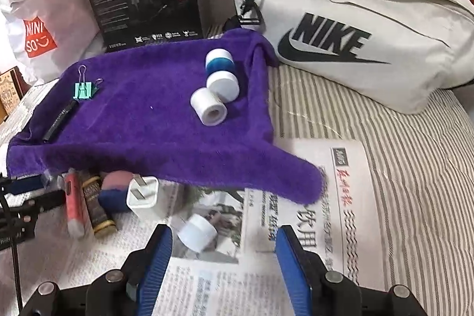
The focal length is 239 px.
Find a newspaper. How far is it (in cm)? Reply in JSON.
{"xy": [219, 293], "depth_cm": 15.7}
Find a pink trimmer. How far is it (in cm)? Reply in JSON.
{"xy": [73, 204], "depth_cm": 19.9}
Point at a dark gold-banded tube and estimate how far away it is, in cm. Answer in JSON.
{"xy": [96, 208], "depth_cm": 20.0}
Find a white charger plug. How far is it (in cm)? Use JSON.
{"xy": [143, 196], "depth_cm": 18.1}
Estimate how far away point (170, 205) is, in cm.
20.6
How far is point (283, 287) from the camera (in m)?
0.154
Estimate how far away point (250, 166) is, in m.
0.188
